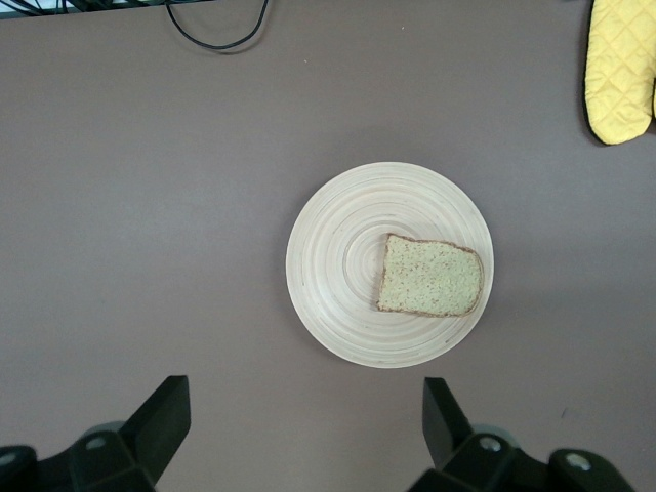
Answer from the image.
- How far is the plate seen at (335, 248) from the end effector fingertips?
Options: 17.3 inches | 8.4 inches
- 17.3 inches
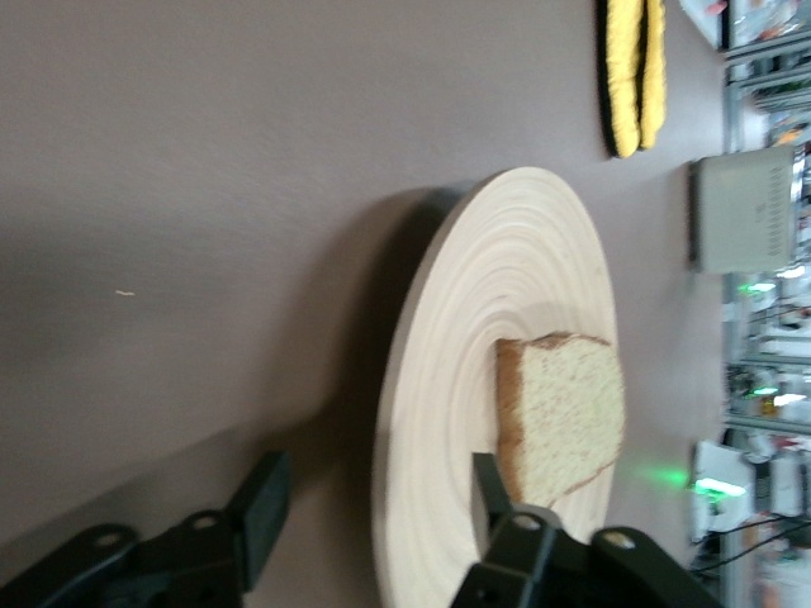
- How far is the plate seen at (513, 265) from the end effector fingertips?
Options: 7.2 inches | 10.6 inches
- 7.2 inches
